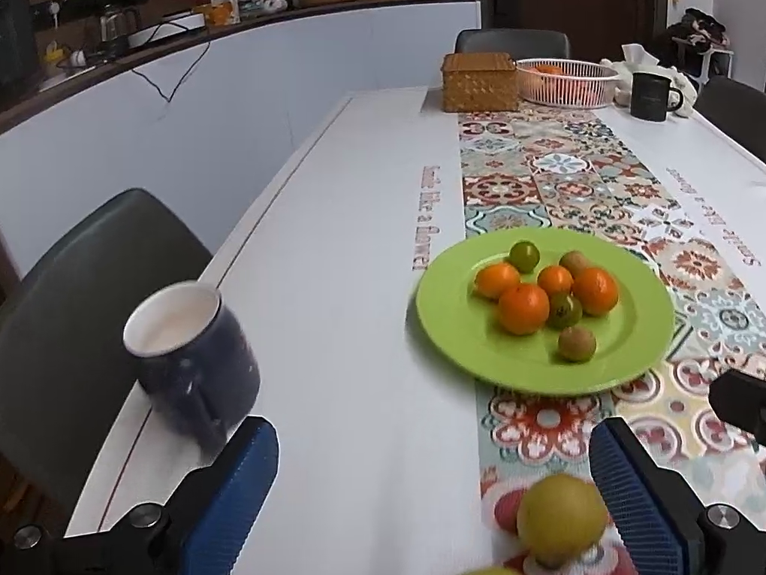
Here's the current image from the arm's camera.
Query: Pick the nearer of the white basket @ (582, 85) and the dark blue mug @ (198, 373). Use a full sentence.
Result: The nearer to the camera, of the white basket @ (582, 85) and the dark blue mug @ (198, 373), is the dark blue mug.
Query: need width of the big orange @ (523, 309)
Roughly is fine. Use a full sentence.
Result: The real-world width of the big orange @ (523, 309) is close to 4 cm.
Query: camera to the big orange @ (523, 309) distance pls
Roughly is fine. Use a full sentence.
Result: From the viewpoint of this photo, the big orange @ (523, 309) is 34 cm away.
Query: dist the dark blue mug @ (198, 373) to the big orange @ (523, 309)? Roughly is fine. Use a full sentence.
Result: The distance separating the dark blue mug @ (198, 373) and the big orange @ (523, 309) is roughly 23 cm.
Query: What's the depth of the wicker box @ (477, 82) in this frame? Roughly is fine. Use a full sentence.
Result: From where the picture was taken, the wicker box @ (477, 82) is about 86 cm away.
